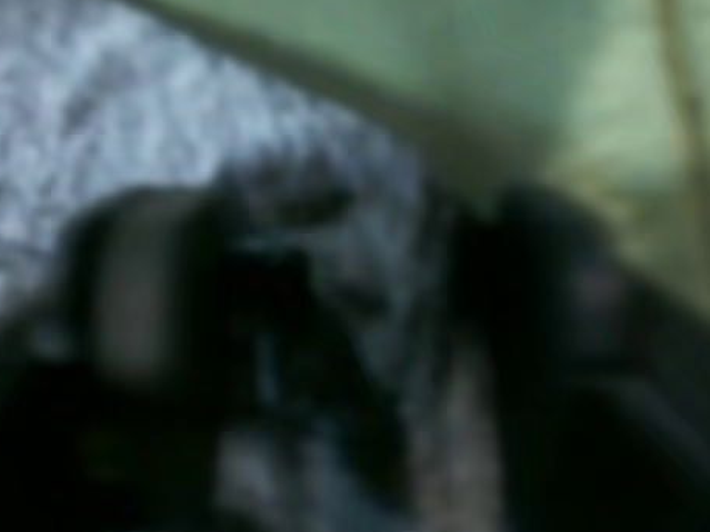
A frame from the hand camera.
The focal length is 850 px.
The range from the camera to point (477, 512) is 98 millimeters.
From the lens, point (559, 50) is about 115 millimeters away.
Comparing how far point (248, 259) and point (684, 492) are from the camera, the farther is point (248, 259).
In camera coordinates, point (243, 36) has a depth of 121 millimeters.
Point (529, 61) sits 115 millimeters from the camera.
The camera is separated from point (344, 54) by 119 millimeters.
